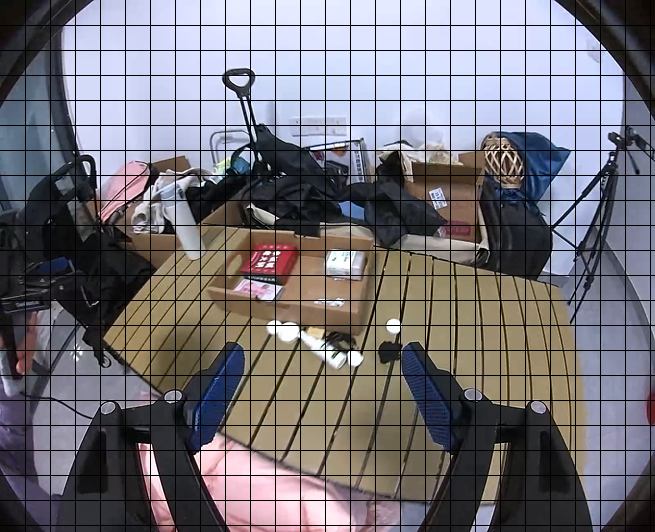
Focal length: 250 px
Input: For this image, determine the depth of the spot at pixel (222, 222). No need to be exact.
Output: 0.89 m.
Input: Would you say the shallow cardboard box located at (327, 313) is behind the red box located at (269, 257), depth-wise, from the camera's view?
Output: No
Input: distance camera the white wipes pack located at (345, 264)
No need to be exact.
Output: The white wipes pack located at (345, 264) sits about 0.53 m away.
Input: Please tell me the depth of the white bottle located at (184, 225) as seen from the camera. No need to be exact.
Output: About 0.59 m.
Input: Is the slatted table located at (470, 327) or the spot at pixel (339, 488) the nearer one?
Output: The spot at pixel (339, 488).
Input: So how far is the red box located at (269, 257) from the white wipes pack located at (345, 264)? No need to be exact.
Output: Somewhere around 0.18 m.
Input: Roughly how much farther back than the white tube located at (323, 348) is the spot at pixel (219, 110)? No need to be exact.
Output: The spot at pixel (219, 110) is farther by 0.57 m.
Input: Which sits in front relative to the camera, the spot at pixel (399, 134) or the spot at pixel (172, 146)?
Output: The spot at pixel (399, 134) is the nearer one.
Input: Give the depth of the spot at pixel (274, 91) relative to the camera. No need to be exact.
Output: Its depth is about 0.87 m.
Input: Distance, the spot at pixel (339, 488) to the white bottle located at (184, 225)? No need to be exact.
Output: Looks like 0.68 m.
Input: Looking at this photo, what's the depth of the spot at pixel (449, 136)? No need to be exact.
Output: I'd estimate 0.78 m.
